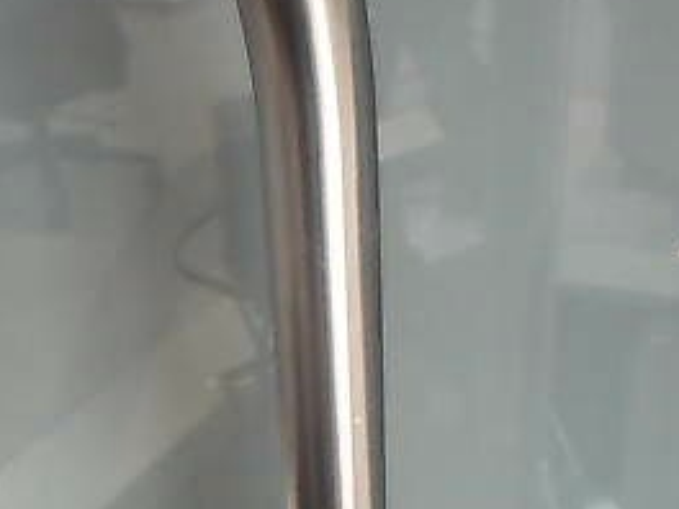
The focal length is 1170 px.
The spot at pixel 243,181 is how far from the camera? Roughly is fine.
about 34 cm
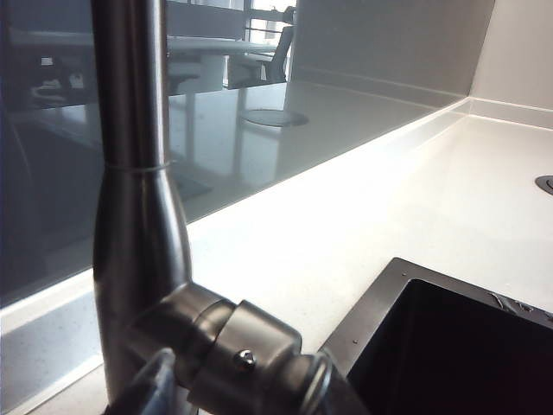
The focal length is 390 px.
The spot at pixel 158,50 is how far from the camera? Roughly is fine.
about 14 cm
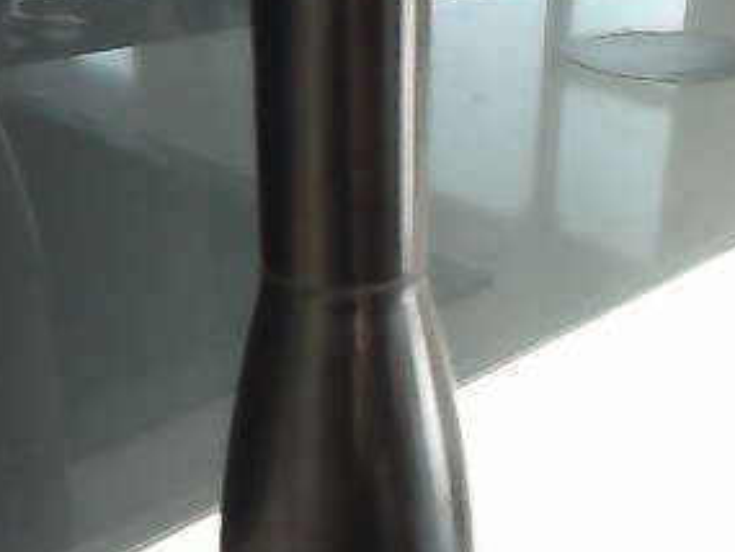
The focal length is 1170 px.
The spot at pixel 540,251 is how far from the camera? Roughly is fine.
about 33 cm
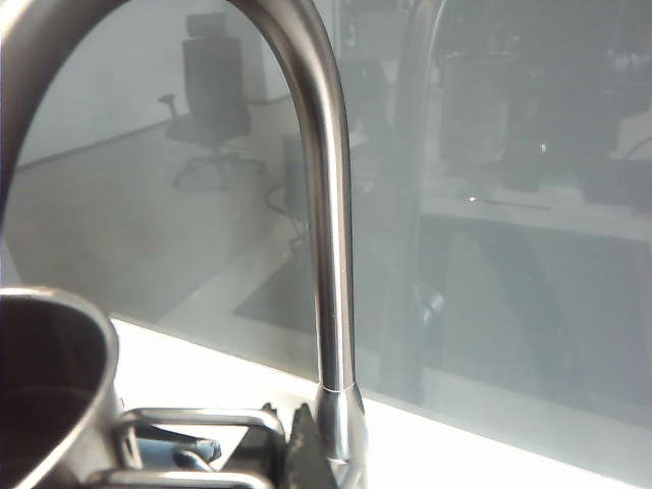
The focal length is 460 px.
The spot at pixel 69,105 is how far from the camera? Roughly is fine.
about 41 cm
